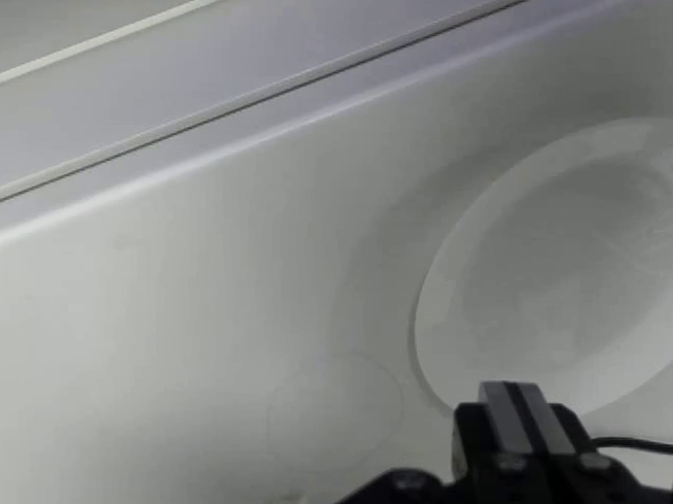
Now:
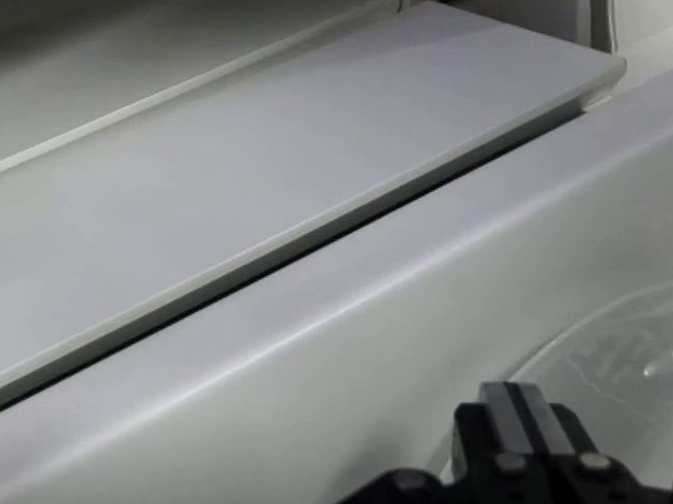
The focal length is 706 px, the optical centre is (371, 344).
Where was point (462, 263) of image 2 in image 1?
[466, 76]
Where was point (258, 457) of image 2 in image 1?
[296, 212]
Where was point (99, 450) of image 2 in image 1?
[182, 176]
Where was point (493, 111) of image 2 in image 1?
out of view
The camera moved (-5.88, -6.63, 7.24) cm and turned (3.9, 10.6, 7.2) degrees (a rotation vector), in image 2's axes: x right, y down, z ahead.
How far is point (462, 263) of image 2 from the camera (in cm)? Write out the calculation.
In image 1: (466, 76)
Lens distortion: small
Without the rotation = (466, 76) rotated by (-3.9, -10.6, -7.2) degrees = (304, 129)
Parallax in x = 304 - 462 = -158 px
Pixels from centre = 304 - 371 = -67 px
Depth = (focal length * move right - pixels from centre * move ahead) / parallax = (706 * (-5.88) - (-67) * 7.24) / (-158) = (-4151.28 - (-485.08)) / (-158) = -3666.2 / (-158) = 23.2 cm
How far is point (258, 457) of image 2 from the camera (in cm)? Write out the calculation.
In image 1: (296, 212)
Lens distortion: small
Without the rotation = (296, 212) rotated by (-3.9, -10.6, -7.2) degrees = (148, 276)
Parallax in y = 276 - 457 = -181 px
Pixels from centre = 276 - 344 = -68 px
Depth = (focal length * move down - pixels from centre * move ahead) / parallax = (706 * (-6.63) - (-68) * 7.24) / (-181) = (-4680.78 - (-492.32)) / (-181) = -4188.46 / (-181) = 23.1 cm
